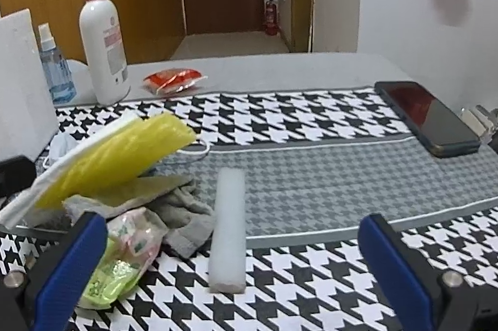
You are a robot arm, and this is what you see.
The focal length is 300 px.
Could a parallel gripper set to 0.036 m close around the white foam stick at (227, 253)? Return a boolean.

true

